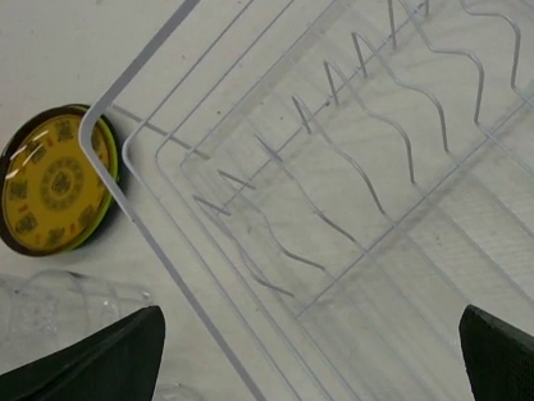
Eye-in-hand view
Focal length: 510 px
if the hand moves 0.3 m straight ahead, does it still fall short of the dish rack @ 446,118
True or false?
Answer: false
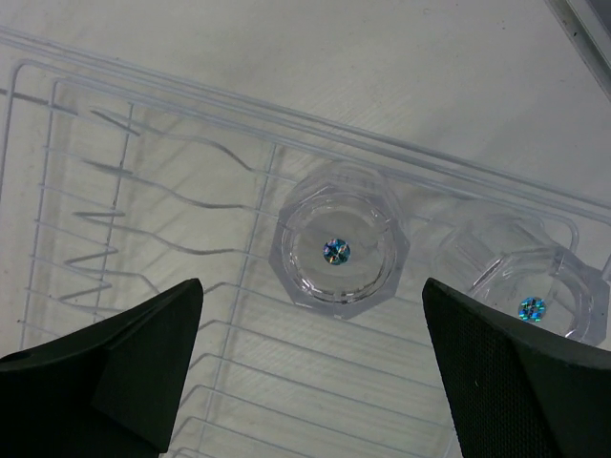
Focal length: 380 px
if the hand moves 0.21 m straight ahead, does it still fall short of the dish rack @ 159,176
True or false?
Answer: false
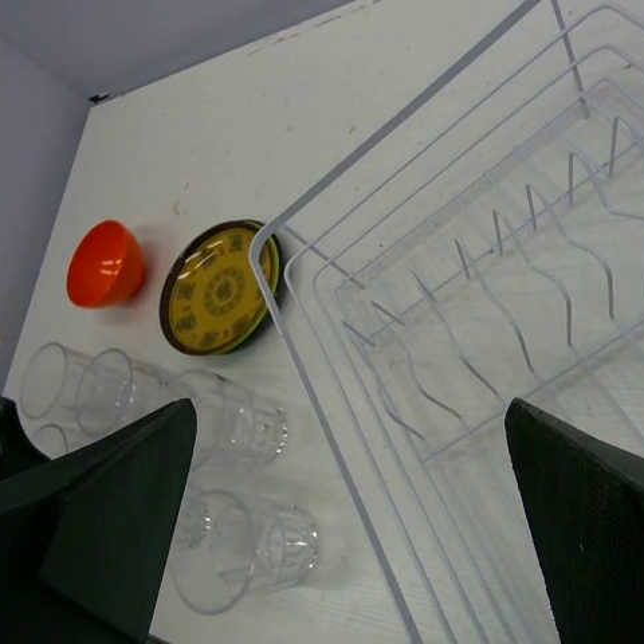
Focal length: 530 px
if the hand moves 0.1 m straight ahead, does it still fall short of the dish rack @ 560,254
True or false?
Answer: true
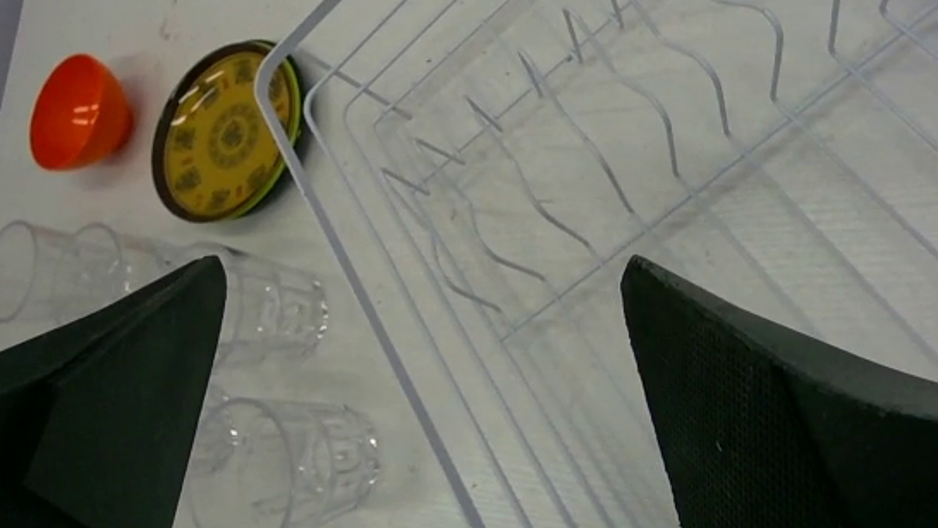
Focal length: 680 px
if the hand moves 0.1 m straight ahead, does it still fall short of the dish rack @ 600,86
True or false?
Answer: true
